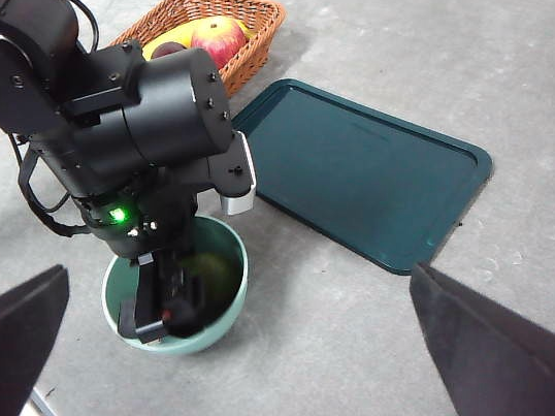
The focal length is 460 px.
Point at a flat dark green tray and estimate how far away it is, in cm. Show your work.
Position in the image: (365, 173)
Edges: (248, 105), (459, 224)
Size in pixels = √((459 - 248)² + (224 - 105)²) = 242 px
Physical size ≈ 27.1 cm
Depth = focal length × physical size / size in pixels = 460 × 27.1 / 242 = 51.5 cm
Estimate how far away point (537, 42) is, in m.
0.549
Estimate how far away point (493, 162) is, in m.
0.452
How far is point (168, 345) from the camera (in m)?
0.328
